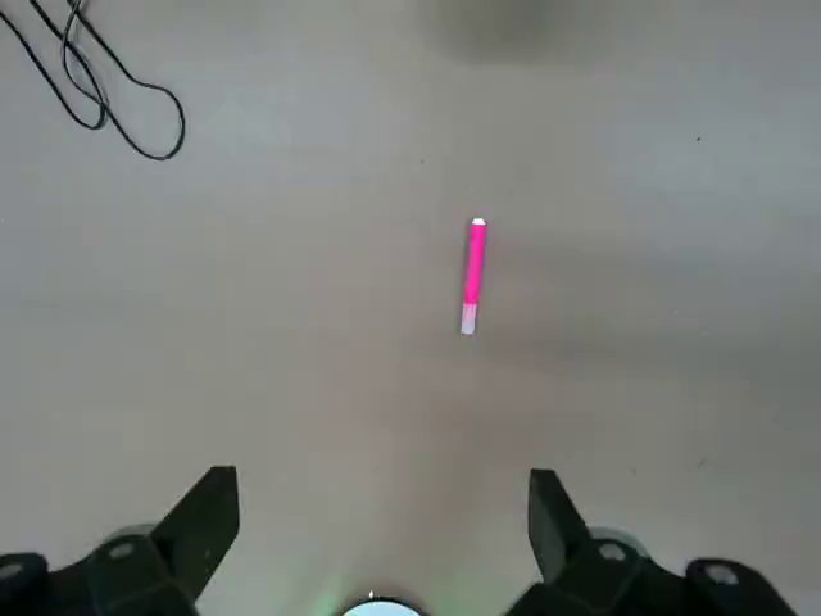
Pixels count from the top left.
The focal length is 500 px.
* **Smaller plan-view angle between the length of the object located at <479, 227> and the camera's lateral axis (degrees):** 86
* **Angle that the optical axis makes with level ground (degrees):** 76
